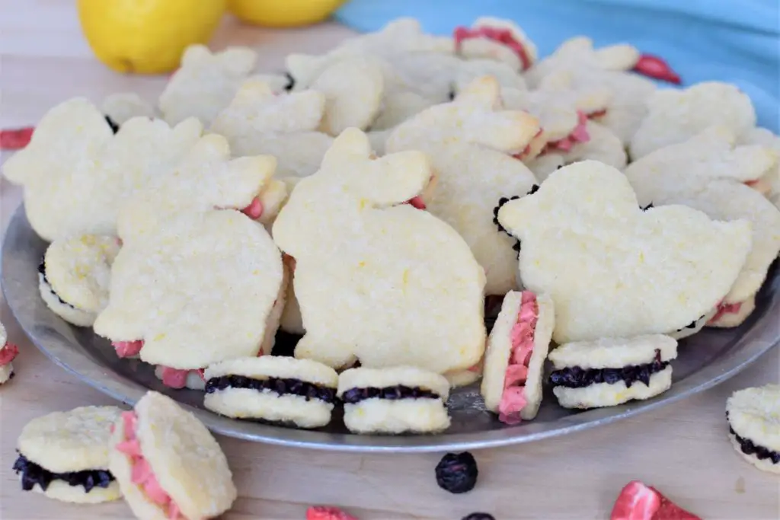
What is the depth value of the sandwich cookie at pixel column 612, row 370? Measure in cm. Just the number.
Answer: 37.0
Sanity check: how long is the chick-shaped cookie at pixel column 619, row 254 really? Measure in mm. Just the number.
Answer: 72
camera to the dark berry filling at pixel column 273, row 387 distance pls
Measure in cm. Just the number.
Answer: 37.0
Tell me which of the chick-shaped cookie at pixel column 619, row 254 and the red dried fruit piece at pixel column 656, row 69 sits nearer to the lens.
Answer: chick-shaped cookie
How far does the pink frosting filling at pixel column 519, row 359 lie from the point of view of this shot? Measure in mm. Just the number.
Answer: 377
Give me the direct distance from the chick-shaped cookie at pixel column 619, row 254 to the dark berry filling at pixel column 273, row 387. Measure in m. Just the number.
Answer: 0.112
